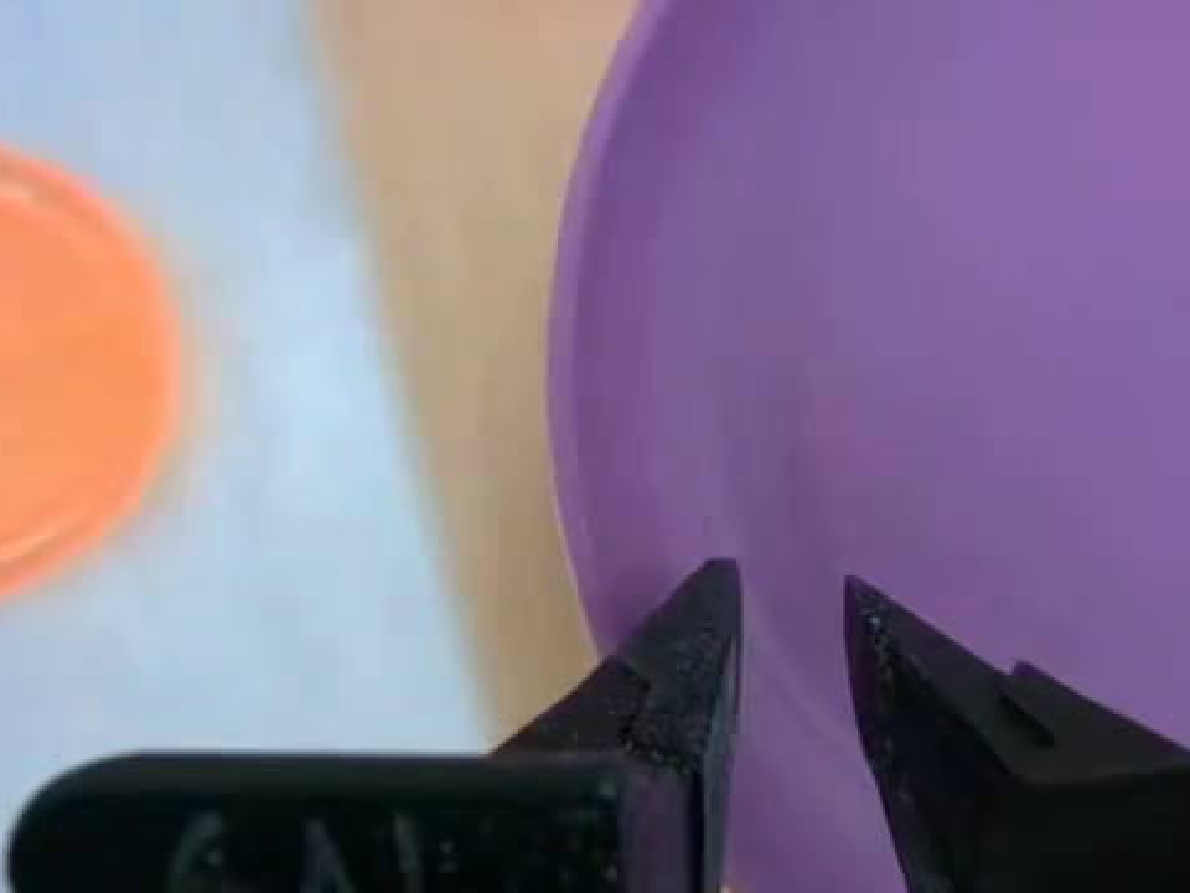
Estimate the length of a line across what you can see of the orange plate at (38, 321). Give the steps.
Real span ≈ 14.0 cm
Opposite edges: (40, 164), (40, 576)
Span in the image = 576 − 164 = 412 px
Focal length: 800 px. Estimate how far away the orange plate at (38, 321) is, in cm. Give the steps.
Depth = focal length × real span / span in the image = 800 × 14.0 / 412 = 27.2 cm
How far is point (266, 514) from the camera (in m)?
0.270
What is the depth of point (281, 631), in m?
0.268
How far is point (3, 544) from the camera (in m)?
0.259
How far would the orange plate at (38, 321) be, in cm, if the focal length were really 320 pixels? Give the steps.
Depth = focal length × real span / span in the image = 320 × 14.0 / 412 = 10.9 cm
